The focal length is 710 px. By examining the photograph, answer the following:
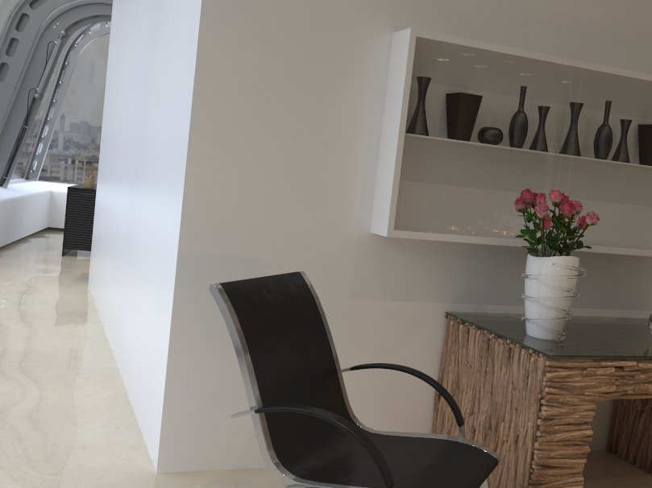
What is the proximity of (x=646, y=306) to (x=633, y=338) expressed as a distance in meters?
0.75

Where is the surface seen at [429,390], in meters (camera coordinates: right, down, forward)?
(0.51, 0.73, 3.59)

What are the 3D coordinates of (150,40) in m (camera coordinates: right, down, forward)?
(-1.05, -1.22, 4.21)

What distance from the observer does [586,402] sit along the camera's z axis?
2.96 metres

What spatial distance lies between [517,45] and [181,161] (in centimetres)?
174

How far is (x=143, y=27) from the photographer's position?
178 inches

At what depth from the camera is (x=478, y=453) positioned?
257 cm

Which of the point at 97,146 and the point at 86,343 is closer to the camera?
the point at 86,343

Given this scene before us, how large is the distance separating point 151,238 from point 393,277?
1.27 m

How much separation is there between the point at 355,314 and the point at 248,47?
4.30ft

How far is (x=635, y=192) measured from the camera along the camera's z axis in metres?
3.70

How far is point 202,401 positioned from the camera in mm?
3146

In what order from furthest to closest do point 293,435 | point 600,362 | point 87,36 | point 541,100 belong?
point 87,36
point 541,100
point 600,362
point 293,435

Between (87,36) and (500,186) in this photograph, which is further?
(87,36)

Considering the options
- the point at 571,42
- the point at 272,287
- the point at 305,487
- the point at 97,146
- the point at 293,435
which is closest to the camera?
the point at 305,487

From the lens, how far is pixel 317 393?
2.71 metres

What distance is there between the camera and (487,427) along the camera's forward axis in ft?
10.5

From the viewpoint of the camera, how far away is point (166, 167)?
340cm

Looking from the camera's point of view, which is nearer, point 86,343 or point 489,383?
point 489,383

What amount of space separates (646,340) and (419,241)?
1142mm

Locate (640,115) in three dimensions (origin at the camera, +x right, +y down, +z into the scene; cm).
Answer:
(159, -65, 364)

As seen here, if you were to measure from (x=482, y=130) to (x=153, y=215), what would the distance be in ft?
5.55

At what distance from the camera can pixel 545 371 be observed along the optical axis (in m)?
2.89
